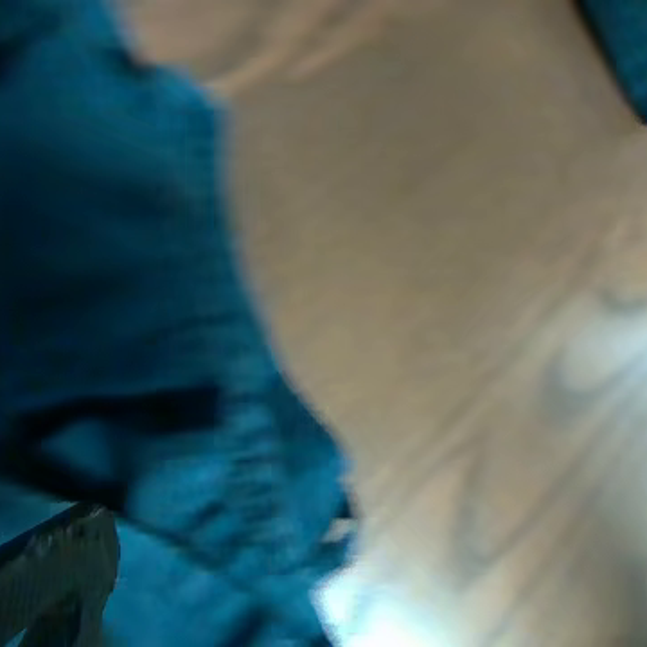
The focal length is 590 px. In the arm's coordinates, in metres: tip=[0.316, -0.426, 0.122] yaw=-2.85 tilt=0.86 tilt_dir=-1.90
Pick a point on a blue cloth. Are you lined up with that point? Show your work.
Blue cloth: at (11, 306)
Spot straight below the gripper: (226, 494)
Gap right in the image ≈ -0.055 m
Gap up in the image ≈ 0.048 m
Image right, in the arm's axes = (cos(yaw), sin(yaw)) = (cos(-2.85), sin(-2.85)) = (-0.958, -0.287)
Image up, in the arm's axes = (-sin(yaw), cos(yaw)) = (0.287, -0.958)
Move = gap right × image right + gap up × image up = -0.055 × (-0.958, -0.287) + 0.048 × (0.287, -0.958) = (0.066, -0.030) m
New position = tip + move = (0.316, -0.426) + (0.066, -0.030) = (0.382, -0.456) m
Length of the move = √(0.066² + (-0.030)²) = 0.072 m
Lined up (within 0.02 m)? 0.072 ≥ 0.02, so no
